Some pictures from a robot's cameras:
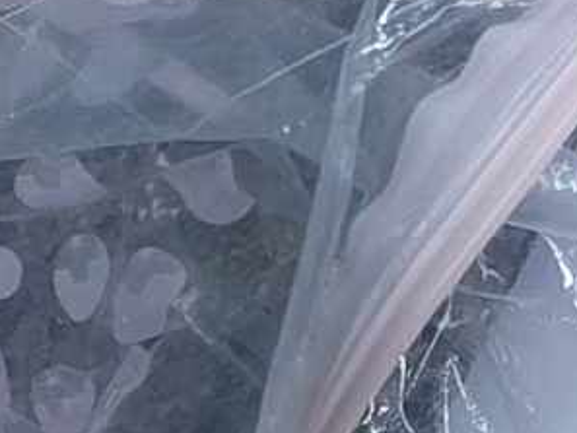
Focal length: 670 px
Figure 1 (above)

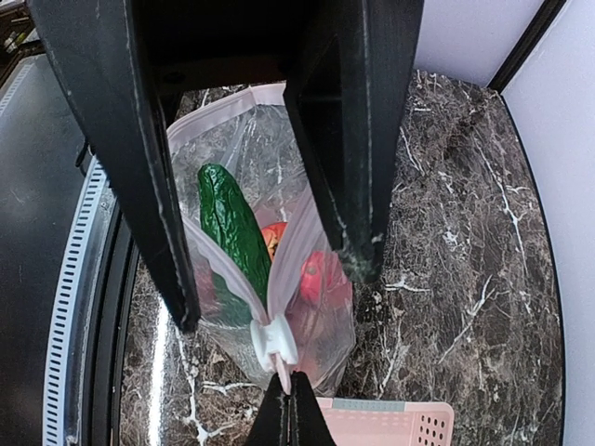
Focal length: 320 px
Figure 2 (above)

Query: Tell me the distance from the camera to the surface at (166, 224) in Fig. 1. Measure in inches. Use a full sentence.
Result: The z-distance from the camera to the surface at (166, 224) in Fig. 1 is 11.7 inches.
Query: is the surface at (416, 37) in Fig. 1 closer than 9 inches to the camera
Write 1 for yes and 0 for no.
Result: 0
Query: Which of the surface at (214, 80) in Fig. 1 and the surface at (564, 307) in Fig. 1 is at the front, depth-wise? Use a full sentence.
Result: Measured from the camera, the closer of the surface at (214, 80) in Fig. 1 and the surface at (564, 307) in Fig. 1 is the surface at (564, 307) in Fig. 1.
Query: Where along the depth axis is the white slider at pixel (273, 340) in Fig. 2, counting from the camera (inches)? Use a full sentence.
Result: The camera sees the white slider at pixel (273, 340) in Fig. 2 at a depth of 3.5 inches.
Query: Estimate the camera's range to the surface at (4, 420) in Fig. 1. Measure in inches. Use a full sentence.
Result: The estimated depth of the surface at (4, 420) in Fig. 1 from the camera is 10.2 inches.
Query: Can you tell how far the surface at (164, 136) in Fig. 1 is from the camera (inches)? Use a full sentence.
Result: From the lens, the surface at (164, 136) in Fig. 1 is about 11.8 inches away.
